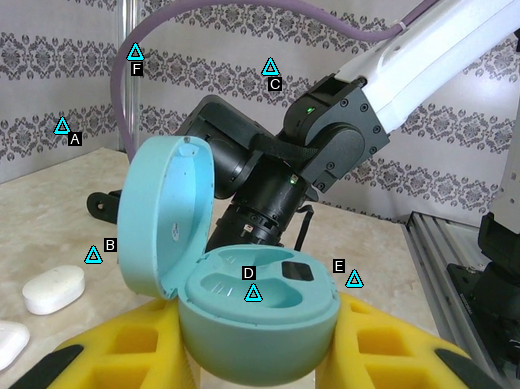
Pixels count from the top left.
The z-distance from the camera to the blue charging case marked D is 8 centimeters.
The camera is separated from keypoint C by 69 centimeters.
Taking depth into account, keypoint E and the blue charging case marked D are 42 centimeters apart.
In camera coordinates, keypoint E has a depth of 46 centimeters.
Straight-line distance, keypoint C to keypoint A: 45 centimeters.
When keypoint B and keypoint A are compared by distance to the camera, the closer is keypoint B.
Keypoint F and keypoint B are 54 centimeters apart.
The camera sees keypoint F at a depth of 75 centimeters.
